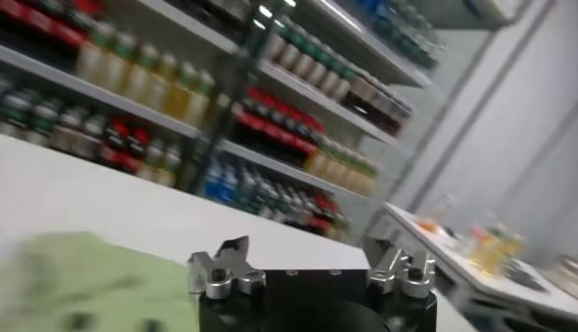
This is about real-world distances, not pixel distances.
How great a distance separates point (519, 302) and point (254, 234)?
1212 mm

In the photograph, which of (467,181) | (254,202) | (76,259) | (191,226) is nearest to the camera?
(76,259)

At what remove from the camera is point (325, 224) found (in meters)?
1.594

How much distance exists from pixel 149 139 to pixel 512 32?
2.825m

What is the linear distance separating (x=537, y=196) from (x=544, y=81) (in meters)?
1.315

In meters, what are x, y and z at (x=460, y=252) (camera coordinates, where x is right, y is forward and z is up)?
(0.719, 1.244, -0.342)

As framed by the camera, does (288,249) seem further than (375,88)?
No

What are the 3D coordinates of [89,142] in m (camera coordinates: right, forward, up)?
(-0.722, 1.070, 0.101)

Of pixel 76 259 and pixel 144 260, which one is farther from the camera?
pixel 144 260

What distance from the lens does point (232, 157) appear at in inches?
60.15

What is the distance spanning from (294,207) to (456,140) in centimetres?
192.4

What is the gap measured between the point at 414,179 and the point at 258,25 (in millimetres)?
2144

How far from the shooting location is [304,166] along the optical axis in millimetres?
1478

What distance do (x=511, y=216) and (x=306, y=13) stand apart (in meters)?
3.277

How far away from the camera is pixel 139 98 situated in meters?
1.090

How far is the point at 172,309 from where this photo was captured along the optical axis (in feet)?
0.924

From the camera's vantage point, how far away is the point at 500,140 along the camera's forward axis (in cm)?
278.6

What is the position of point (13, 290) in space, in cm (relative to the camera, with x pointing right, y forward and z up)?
(-21.6, 23.3, -9.4)

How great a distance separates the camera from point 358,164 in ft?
5.137

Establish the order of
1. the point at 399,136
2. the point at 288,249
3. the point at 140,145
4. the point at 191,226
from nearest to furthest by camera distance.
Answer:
the point at 191,226 < the point at 288,249 < the point at 140,145 < the point at 399,136

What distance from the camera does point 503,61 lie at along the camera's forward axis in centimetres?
246.8

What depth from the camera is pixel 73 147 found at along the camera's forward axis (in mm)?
1062

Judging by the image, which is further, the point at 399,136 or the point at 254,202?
the point at 399,136
